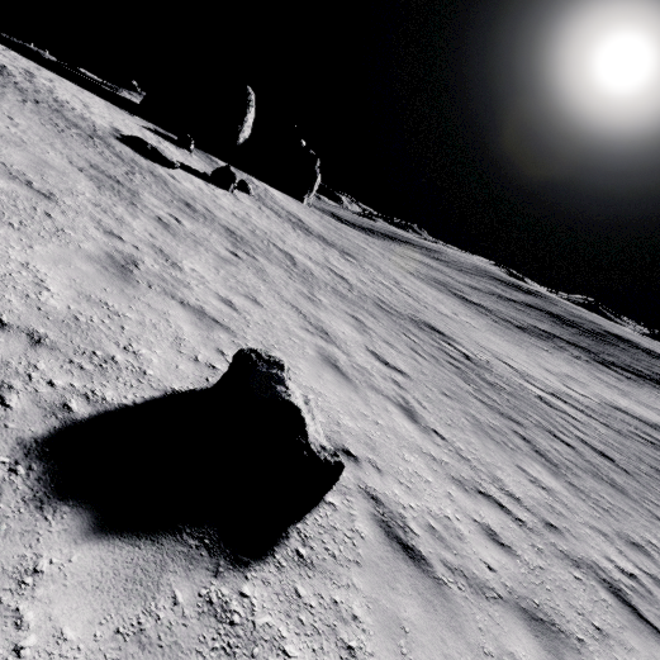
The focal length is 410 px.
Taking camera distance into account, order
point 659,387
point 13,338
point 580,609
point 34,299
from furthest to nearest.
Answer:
point 659,387 → point 580,609 → point 34,299 → point 13,338

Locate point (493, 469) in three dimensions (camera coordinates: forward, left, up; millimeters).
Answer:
(7746, -3140, -2640)

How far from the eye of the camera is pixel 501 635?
13.3 feet

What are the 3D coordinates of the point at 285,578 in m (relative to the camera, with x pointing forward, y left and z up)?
(3.30, 0.34, -1.94)

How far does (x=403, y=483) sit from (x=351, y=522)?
1.50 meters

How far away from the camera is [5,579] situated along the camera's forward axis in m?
2.36

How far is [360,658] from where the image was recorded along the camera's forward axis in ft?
10.0

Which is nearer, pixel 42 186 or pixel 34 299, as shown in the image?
pixel 34 299

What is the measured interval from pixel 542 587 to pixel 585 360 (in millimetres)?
34569

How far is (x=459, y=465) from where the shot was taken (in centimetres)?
710

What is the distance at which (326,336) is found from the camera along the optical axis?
9.54 m

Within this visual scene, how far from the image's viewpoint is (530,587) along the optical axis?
5.02m

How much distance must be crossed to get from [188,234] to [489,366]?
13357 millimetres

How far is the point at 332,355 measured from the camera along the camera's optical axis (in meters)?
8.60

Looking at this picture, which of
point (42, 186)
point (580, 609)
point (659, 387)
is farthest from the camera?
point (659, 387)

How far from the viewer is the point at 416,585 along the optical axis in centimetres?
400

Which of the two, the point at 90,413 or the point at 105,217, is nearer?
the point at 90,413

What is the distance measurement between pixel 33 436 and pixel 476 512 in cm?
552

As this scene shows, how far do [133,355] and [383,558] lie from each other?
3.47m

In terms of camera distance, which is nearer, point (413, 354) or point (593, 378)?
point (413, 354)

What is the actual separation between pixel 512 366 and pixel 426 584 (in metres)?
18.3

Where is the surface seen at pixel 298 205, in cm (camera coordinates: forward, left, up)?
(4096, 314, 1276)

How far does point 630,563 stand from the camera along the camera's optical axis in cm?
715
